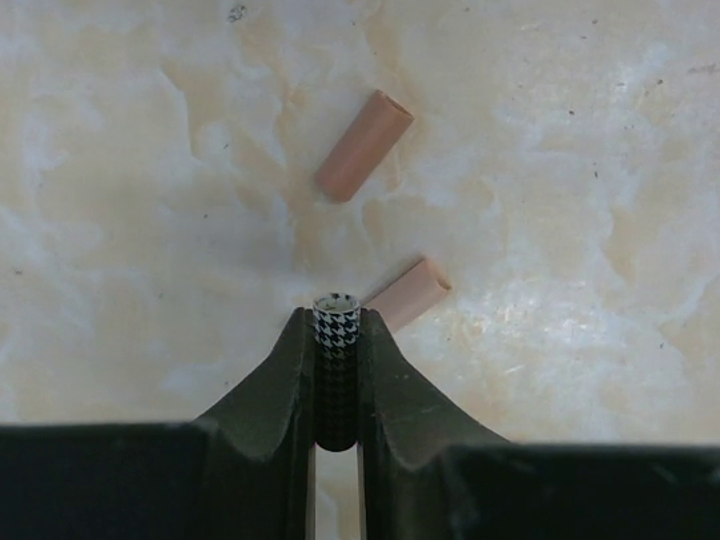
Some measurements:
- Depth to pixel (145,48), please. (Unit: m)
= 0.159
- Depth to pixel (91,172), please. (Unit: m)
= 0.174
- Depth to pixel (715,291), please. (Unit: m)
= 0.166
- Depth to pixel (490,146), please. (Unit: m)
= 0.158
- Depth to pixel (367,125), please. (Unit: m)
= 0.154
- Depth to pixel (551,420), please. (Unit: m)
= 0.188
